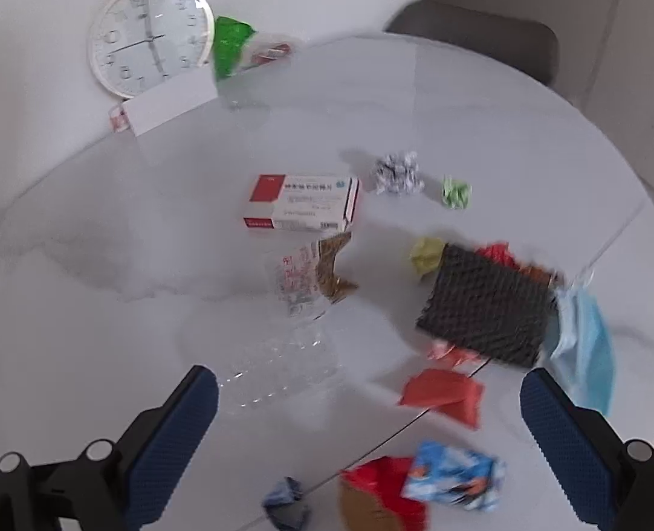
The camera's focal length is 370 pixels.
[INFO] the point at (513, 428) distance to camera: 295 millimetres
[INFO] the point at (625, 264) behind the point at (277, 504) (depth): 118 millimetres
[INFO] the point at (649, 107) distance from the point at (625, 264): 1634 millimetres
